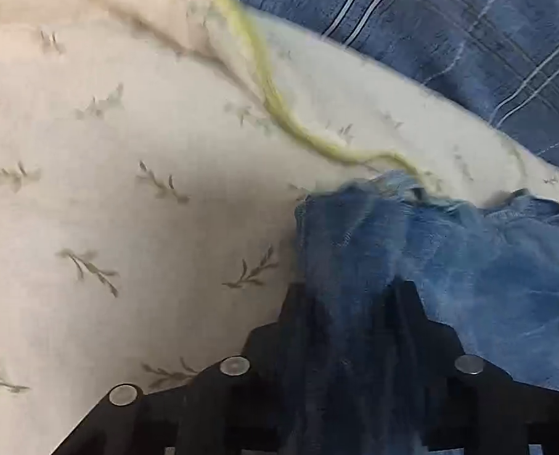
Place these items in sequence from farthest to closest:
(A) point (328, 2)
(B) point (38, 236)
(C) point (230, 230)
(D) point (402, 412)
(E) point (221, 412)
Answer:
(A) point (328, 2)
(C) point (230, 230)
(B) point (38, 236)
(D) point (402, 412)
(E) point (221, 412)

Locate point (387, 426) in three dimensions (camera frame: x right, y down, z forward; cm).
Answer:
(2.8, 5.7, 9.5)

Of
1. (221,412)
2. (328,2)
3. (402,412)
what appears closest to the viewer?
(221,412)

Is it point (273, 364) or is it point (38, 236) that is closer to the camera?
point (273, 364)

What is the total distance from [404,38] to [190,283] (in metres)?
0.19

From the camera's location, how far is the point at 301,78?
191mm

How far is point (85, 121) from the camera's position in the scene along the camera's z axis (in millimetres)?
150

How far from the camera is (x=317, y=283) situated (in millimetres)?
115

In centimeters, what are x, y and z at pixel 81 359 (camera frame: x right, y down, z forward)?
(-7.2, 4.7, 11.8)

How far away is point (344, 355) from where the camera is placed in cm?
10.6

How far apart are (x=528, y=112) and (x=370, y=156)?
0.527 ft

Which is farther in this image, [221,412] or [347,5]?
[347,5]

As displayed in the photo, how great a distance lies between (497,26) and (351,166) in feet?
0.47

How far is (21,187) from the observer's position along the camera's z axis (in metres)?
0.13

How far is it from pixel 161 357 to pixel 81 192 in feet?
0.23

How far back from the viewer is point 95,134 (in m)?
0.15

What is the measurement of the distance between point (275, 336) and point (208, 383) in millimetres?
23

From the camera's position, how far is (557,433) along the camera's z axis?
0.05 m

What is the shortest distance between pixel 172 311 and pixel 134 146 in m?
0.07

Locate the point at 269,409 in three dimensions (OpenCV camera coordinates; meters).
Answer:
(-0.004, 0.039, 0.077)

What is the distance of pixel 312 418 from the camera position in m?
0.10

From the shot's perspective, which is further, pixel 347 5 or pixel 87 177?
pixel 347 5

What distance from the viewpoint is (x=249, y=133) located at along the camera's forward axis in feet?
0.58
